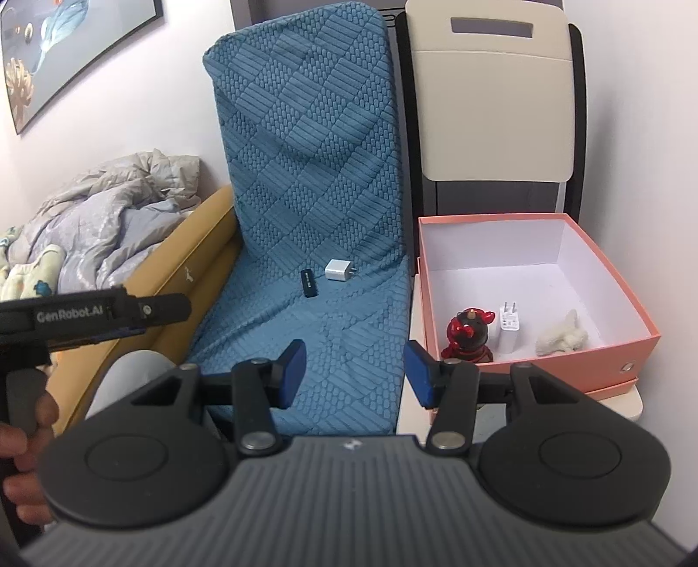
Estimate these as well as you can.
Operator: Say the depth of the charger seen at (336, 270). Reply in plain English.
Robot: Its depth is about 0.639 m.
Operator: please estimate depth for the box seen at (628, 336)
Reply in plain English.
Robot: I'd say 0.313 m.
Operator: What's the distance from my viewpoint to the spot at pixel (217, 186)? Reply in plain English.
Robot: 1.079 m from the camera.
Operator: So how far away from us is the spot at pixel (386, 202) in this picture? Reply in plain English.
Robot: 0.581 m or so.
Operator: Looking at this photo, what's the depth of the spot at pixel (146, 162)? Reply in plain English.
Robot: The depth is 0.983 m.
Operator: Which is farther away in this picture, the spot at pixel (467, 32) or the spot at pixel (98, 367)? Reply in plain English.
Robot: The more distant is the spot at pixel (467, 32).
Operator: How far from the camera would you say the spot at pixel (615, 391) is? Reply in plain English.
Robot: That's 0.302 m.
Operator: What's the range from the camera to the spot at pixel (247, 75)? Reply in plain English.
Robot: Somewhere near 0.499 m.
